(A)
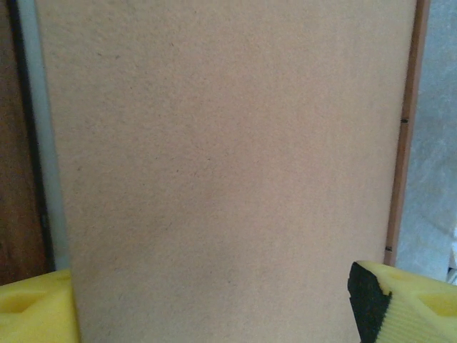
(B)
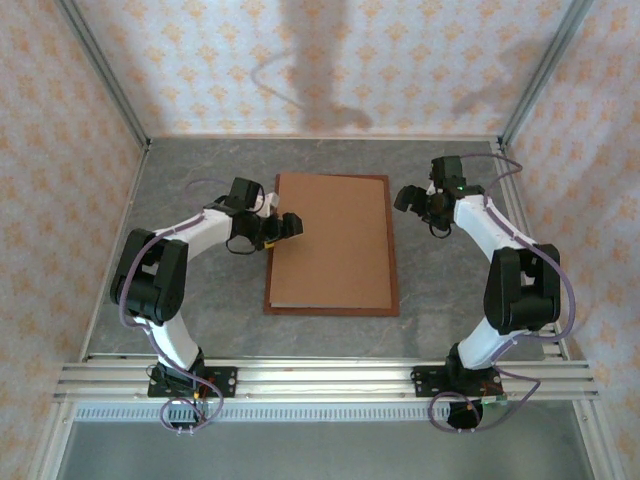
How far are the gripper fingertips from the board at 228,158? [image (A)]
0.052 m.
